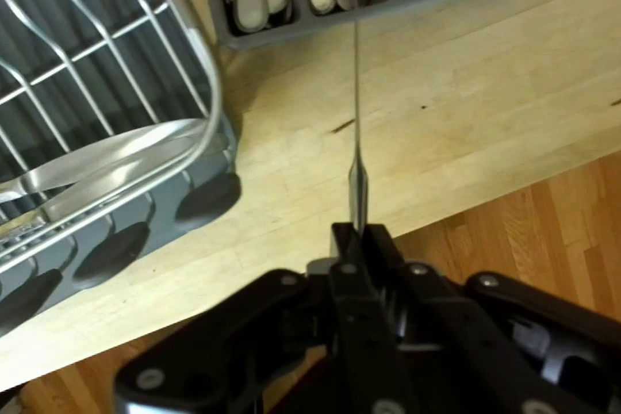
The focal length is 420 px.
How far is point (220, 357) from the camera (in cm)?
9.2
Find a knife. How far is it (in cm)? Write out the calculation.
Pixel: (67, 168)
Edge pixels: (50, 161), (59, 187)
Size in pixels = √((59 − 50)² + (187 − 161)²) = 28 px
Real size ≈ 1.7 cm
Depth = focal length × real size ÷ size in pixels = 420 × 1.7 ÷ 28 = 25.5 cm
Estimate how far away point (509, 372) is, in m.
0.08
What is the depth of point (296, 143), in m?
0.34
